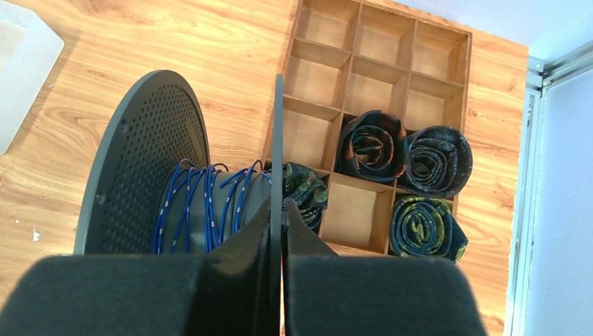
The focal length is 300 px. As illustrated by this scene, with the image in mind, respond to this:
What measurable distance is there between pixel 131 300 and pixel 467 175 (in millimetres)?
400

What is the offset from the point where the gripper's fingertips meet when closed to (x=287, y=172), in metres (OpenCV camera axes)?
(-0.002, -0.012, 0.199)

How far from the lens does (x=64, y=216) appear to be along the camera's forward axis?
365 millimetres

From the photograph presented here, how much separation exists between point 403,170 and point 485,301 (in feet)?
0.784

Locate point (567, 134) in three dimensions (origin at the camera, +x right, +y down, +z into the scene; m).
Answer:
(0.452, -0.053, 0.492)

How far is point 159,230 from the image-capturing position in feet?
0.479

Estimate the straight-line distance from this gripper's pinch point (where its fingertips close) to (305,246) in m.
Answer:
0.063

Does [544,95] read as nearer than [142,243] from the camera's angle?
No

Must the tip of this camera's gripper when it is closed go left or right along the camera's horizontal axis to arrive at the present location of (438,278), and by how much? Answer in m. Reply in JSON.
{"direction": "right", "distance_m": 0.021}

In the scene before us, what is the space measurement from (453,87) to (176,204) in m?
0.419

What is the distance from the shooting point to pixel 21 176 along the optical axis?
0.366m

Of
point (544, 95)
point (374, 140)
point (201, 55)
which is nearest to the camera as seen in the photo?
point (374, 140)

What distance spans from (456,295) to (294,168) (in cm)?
31.6

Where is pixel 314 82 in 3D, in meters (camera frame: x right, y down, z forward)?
(0.030, -0.121, 0.440)

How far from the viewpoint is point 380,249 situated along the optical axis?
0.376 m

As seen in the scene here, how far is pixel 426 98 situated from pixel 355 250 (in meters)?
0.257

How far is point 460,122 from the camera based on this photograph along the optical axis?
0.413 metres

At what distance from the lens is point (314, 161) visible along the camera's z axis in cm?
41.8

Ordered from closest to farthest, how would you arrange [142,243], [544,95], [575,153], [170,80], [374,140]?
[142,243], [170,80], [374,140], [575,153], [544,95]

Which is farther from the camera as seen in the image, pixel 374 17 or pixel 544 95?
pixel 544 95

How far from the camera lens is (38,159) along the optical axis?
0.372 meters

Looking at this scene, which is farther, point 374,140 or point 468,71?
point 468,71

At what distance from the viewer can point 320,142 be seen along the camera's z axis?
42.4cm

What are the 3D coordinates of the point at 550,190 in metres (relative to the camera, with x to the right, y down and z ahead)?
(0.427, 0.040, 0.494)

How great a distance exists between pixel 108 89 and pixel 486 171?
1.831 ft

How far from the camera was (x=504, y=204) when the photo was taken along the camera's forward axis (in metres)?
0.451

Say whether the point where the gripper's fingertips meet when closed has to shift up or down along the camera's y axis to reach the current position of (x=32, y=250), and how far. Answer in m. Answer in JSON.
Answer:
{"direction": "down", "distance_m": 0.081}
